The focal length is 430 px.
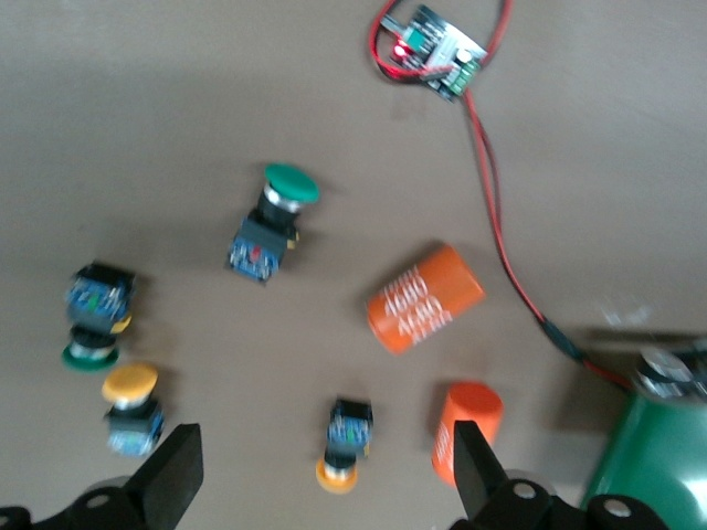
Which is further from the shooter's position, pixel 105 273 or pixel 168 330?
pixel 168 330

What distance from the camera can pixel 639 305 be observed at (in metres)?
0.346

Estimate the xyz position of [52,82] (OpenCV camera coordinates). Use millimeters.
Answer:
(-195, -120, 272)

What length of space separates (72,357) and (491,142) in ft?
1.149

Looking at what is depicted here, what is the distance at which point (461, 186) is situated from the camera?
304 millimetres

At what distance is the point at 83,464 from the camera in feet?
1.366

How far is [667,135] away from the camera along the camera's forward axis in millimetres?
290

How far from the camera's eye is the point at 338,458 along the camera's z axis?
14.86 inches

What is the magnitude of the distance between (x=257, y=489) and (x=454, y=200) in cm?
34.7

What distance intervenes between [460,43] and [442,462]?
1.062ft

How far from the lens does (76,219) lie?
1.021 ft

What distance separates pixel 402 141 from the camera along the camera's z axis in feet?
0.954

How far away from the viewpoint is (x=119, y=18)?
25.7 cm

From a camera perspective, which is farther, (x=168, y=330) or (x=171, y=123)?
(x=168, y=330)

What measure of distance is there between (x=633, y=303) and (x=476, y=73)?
0.225 m

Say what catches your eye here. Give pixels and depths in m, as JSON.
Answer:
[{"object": "green buttons", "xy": [97, 315], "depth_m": 0.312}]

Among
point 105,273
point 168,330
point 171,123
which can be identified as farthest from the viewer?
point 168,330

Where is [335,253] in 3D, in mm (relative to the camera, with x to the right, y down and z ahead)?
(-17, -12, 326)
